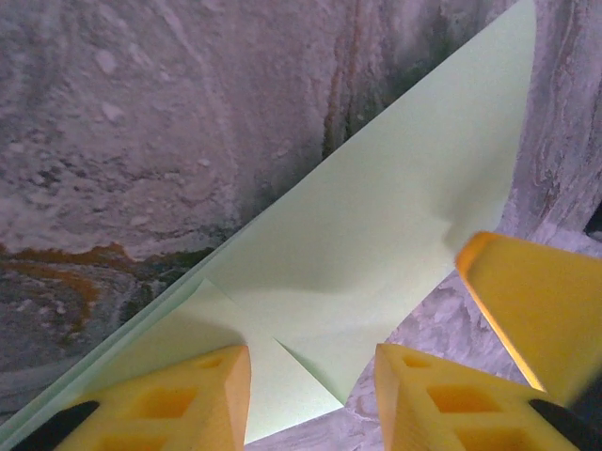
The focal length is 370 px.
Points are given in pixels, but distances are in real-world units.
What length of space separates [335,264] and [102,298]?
0.06 meters

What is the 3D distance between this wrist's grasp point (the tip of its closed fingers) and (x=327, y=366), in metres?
0.03

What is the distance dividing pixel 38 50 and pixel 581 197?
0.989ft

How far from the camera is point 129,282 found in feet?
0.23

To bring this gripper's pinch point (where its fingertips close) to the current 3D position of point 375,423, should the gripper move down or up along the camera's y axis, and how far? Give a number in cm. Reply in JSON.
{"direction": "down", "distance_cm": 6.9}

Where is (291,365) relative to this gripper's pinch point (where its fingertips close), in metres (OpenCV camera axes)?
(-0.006, 0.005, 0.014)

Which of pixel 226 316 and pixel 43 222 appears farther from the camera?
pixel 226 316

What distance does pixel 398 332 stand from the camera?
0.16 metres

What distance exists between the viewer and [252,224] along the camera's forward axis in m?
0.08

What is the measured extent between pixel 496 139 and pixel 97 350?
0.422 feet

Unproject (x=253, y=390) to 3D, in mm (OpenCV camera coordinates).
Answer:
(-14, 46, 102)

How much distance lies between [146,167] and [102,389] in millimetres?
43

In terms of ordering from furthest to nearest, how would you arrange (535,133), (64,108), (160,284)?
1. (535,133)
2. (160,284)
3. (64,108)

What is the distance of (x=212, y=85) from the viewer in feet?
0.20

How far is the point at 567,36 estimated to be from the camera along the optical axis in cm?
13.3

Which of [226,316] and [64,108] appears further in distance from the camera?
[226,316]

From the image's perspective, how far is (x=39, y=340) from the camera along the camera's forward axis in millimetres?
63

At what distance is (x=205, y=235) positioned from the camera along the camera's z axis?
75 millimetres

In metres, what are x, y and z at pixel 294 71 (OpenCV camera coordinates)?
(-0.002, -0.030, 0.071)

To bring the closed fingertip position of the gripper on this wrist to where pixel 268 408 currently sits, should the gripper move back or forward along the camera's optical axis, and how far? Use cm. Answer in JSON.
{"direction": "forward", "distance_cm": 1.8}

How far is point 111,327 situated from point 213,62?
53 mm

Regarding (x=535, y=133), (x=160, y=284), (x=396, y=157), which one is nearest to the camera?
(x=160, y=284)

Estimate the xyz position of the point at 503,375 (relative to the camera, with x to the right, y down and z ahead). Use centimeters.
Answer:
(20.0, 15.1, 36.8)

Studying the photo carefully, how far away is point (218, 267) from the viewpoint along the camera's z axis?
0.08 meters

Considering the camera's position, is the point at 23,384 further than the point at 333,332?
No

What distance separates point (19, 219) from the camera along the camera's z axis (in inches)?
2.11

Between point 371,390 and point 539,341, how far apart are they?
0.10 metres
